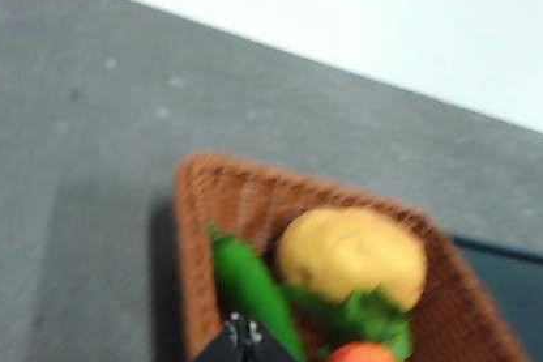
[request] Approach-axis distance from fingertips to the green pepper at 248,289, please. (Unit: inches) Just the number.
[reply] 6.7
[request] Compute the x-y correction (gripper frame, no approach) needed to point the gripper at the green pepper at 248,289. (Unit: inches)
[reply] right 0.1, down 3.0
